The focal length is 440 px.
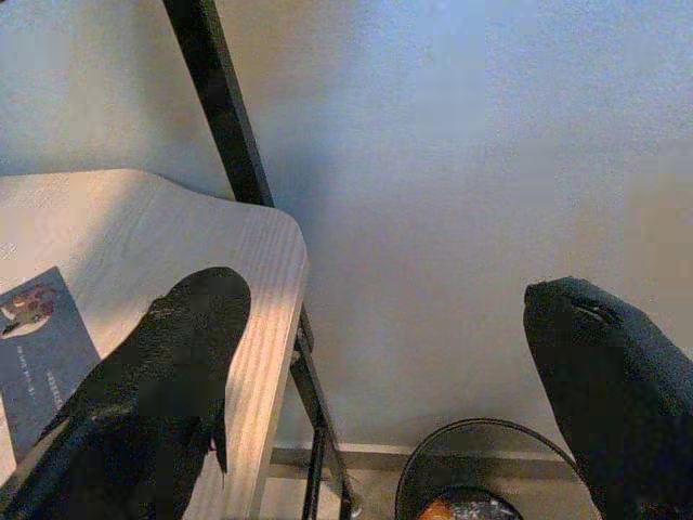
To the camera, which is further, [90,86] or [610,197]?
[610,197]

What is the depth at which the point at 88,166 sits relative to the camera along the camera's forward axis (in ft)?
1.140

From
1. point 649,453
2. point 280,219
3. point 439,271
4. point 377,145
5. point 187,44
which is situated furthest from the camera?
point 439,271

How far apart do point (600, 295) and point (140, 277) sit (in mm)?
236

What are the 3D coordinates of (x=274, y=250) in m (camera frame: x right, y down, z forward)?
(-0.043, -0.008, 0.261)

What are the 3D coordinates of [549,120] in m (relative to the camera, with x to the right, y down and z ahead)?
(0.142, -0.101, 0.314)

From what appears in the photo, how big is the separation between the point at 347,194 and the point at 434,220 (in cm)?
8.1

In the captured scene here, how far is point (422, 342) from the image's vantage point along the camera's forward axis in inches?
21.05

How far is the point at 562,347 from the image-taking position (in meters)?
0.086

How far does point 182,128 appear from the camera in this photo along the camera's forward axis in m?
0.317

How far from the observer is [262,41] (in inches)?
11.01

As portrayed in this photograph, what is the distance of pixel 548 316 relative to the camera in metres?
0.092

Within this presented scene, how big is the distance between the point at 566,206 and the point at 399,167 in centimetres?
14.5

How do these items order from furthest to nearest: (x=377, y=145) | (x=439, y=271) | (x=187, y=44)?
(x=439, y=271) → (x=377, y=145) → (x=187, y=44)

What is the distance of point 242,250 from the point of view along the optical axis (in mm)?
263

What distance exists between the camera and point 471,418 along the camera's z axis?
67.0 cm

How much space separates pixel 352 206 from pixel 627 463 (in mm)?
327

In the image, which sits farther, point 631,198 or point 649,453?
point 631,198

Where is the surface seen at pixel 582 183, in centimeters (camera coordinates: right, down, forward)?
(18.5, -6.4, 35.1)

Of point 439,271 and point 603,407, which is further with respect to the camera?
point 439,271

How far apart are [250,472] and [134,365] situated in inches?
5.18

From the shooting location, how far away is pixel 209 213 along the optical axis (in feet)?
0.949
